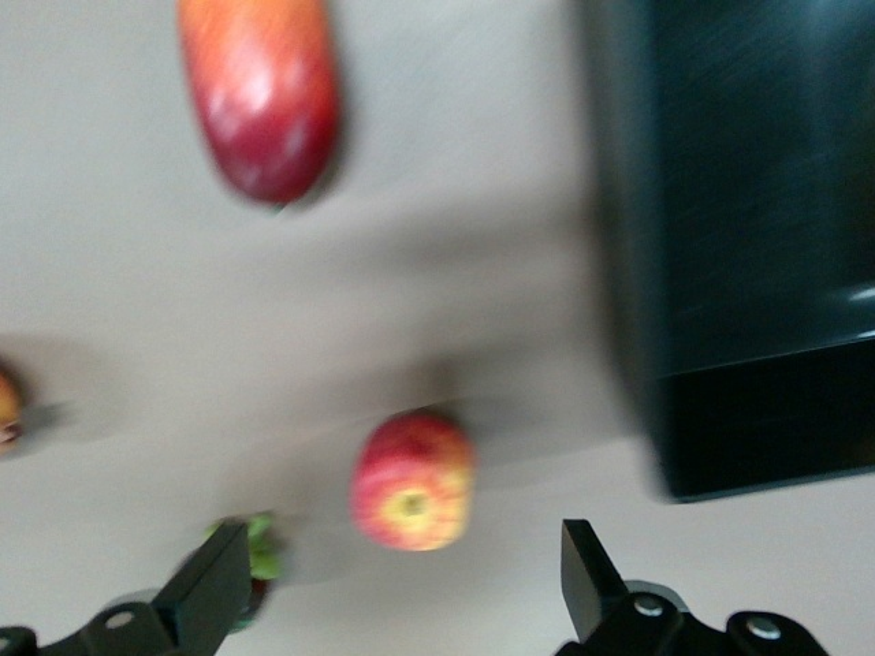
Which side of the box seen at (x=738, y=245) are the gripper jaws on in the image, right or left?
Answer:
Left.
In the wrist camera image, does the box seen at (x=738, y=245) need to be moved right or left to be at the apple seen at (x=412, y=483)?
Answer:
Left.
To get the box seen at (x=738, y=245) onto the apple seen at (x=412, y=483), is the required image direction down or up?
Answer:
Down.
